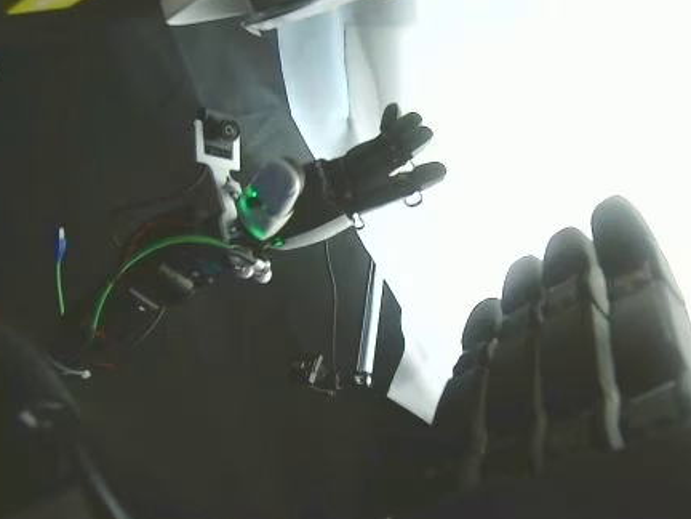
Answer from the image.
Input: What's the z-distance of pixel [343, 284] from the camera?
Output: around 75.5 centimeters
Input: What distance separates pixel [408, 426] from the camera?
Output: around 85.5 centimeters
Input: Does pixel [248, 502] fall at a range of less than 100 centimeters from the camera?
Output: yes
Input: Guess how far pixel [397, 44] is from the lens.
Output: around 61.1 centimeters
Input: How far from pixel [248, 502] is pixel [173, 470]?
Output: around 12.8 centimeters
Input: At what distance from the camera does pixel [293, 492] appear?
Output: around 84.1 centimeters
